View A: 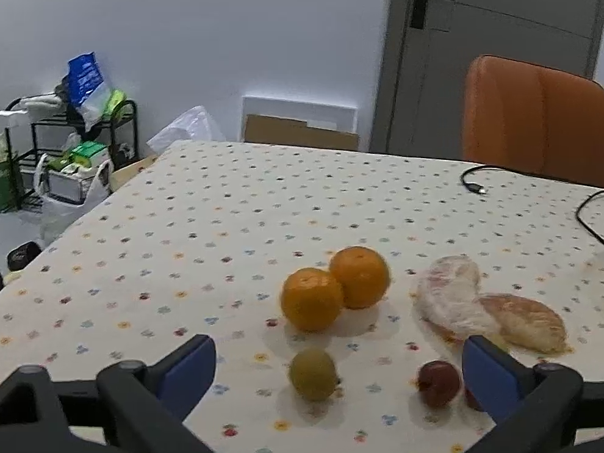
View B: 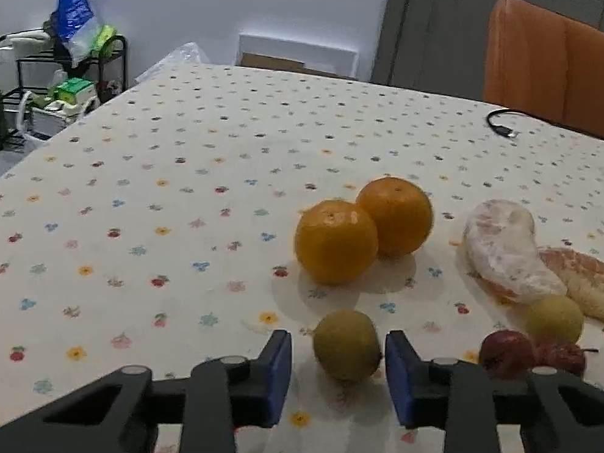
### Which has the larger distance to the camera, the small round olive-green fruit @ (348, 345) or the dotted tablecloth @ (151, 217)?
the dotted tablecloth

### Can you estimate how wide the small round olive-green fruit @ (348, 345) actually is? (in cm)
around 2.4 centimeters

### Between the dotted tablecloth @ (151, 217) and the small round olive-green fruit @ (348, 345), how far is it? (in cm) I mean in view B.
around 13.6 centimeters

